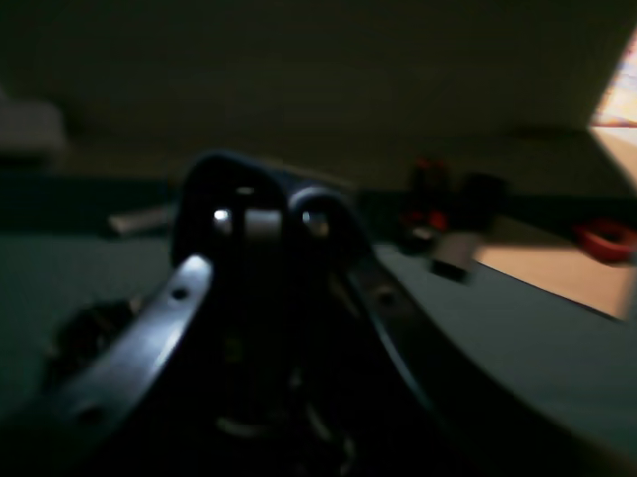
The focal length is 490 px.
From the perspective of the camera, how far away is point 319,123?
593mm

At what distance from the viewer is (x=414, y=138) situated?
0.582 metres

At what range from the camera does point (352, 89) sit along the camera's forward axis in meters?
0.565

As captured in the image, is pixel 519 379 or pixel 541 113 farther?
pixel 541 113

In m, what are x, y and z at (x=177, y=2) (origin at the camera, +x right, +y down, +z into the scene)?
(-0.147, -0.245, 0.497)

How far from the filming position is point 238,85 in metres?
0.557

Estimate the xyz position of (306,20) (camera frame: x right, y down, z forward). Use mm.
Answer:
(-13, -229, 513)

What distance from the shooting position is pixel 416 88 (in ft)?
1.865

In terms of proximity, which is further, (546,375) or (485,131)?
(485,131)

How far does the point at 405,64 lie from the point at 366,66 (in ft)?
0.142

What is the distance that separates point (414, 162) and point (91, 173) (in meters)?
0.342

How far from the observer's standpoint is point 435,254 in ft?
1.454

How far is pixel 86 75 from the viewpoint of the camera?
54.7 centimetres

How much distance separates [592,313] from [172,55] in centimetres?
47.9

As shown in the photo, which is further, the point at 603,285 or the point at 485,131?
the point at 485,131

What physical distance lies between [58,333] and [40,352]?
0.061 ft

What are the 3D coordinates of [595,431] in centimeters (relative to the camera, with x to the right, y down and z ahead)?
(18.4, 12.9, 34.4)

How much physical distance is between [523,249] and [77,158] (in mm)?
456

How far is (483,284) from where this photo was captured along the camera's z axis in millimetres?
426

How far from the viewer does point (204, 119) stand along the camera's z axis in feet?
1.912

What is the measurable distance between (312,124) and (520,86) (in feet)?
0.785
